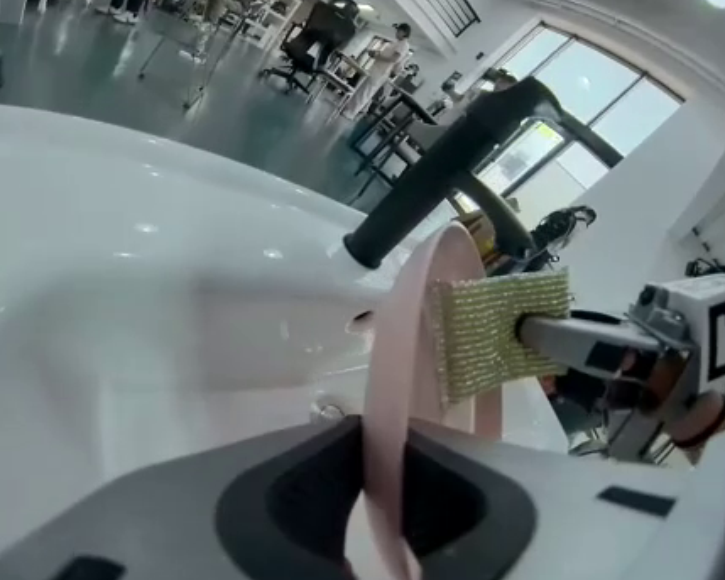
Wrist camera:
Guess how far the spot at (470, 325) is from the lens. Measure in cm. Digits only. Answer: 16.8
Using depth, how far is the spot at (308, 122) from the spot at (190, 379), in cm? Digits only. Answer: 255.7
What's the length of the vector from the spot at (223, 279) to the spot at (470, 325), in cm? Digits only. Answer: 16.7
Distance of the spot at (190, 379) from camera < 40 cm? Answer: yes
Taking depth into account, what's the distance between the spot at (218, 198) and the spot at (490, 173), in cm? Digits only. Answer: 521.0
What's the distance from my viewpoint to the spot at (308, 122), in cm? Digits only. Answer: 211.4
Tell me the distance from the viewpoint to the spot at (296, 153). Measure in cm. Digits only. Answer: 157.6
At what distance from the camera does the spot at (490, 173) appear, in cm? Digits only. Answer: 421.4
